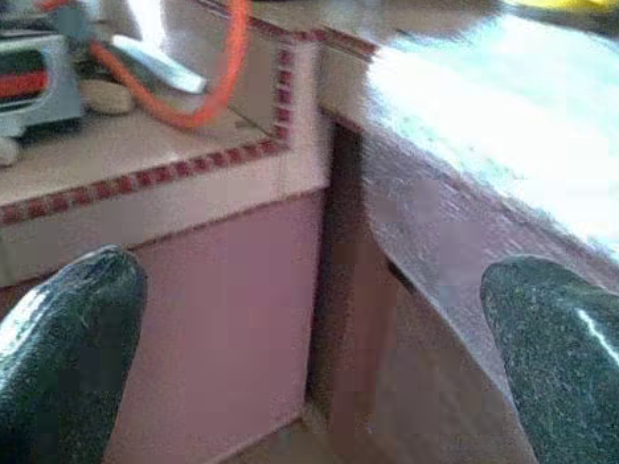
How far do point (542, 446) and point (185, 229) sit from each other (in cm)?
45.7

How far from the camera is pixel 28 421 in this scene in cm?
5.8

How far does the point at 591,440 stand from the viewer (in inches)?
2.88

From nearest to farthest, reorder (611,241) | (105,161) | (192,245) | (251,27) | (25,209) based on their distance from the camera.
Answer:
(611,241)
(25,209)
(105,161)
(251,27)
(192,245)

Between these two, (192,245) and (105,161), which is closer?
(105,161)

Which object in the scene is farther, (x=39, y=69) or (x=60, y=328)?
(x=39, y=69)

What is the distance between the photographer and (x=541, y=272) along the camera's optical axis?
91 mm

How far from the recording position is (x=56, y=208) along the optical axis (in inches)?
16.64

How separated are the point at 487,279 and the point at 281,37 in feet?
1.469

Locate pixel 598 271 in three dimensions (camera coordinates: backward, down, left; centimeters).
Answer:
(-33.5, 2.4, -17.2)

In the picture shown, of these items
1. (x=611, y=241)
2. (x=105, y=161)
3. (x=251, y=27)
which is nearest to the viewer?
(x=611, y=241)

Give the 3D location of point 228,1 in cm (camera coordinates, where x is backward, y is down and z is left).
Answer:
(-59.4, -25.5, 9.1)

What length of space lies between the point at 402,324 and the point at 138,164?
1.118ft

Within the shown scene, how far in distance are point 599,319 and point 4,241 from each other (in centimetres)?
43.6

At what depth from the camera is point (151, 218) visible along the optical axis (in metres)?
0.481

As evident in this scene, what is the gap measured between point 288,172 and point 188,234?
121 mm

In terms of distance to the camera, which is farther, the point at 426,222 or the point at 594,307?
the point at 426,222

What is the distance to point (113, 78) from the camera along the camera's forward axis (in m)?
0.584

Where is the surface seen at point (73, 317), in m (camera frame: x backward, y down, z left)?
(-0.069, 0.011, 0.031)

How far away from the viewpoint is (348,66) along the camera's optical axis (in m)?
0.504

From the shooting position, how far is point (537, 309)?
0.086 metres

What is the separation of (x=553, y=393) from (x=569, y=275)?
1.9 centimetres

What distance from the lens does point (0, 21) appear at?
1.640 ft
